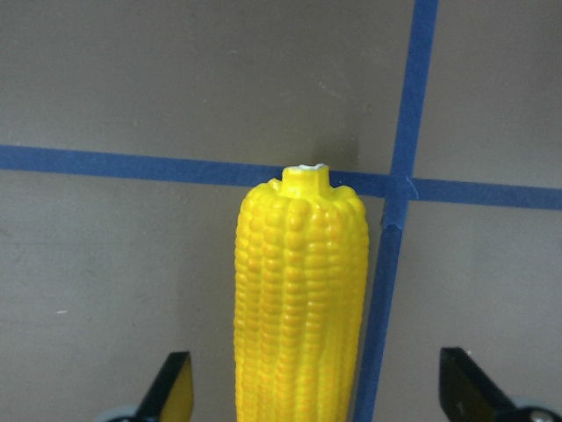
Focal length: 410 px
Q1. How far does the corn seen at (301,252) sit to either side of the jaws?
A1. left: 0.2 inches

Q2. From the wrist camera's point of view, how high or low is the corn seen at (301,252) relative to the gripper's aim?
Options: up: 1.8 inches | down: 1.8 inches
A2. up: 1.8 inches

